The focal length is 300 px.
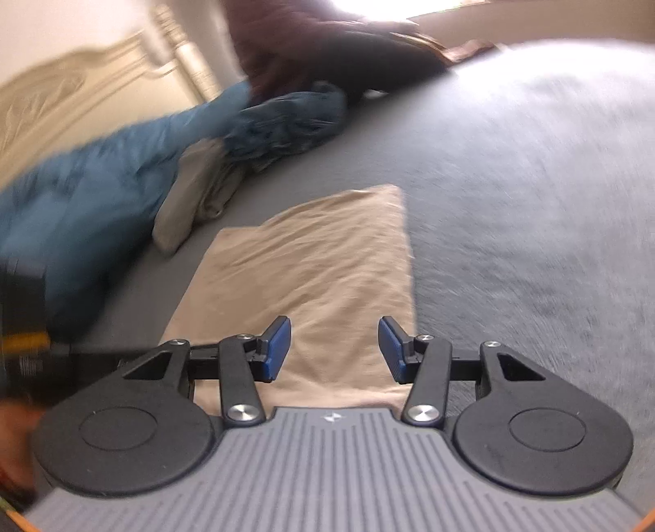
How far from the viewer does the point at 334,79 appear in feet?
2.138

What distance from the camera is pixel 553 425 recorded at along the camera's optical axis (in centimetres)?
4.4

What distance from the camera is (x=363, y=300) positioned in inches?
9.16

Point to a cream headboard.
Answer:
(73, 98)

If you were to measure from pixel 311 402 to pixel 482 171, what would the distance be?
1.027 feet

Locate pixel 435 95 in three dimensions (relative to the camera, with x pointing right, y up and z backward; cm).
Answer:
(21.8, 34.0, -56.1)

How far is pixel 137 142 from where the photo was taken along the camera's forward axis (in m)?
0.767

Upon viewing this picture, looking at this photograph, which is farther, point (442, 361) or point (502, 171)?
point (502, 171)

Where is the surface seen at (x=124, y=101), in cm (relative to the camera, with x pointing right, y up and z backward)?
(-91.4, 67.4, -98.0)

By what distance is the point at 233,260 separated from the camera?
13.75 inches

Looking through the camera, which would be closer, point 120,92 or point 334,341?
point 334,341

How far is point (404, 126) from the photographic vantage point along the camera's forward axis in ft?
1.638

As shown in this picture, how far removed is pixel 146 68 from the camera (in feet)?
3.400

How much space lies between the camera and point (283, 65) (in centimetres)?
69.4

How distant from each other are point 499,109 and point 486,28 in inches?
50.31

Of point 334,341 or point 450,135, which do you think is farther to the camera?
point 450,135

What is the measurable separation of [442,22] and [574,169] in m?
1.552

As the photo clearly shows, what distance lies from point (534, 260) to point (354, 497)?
24.9cm
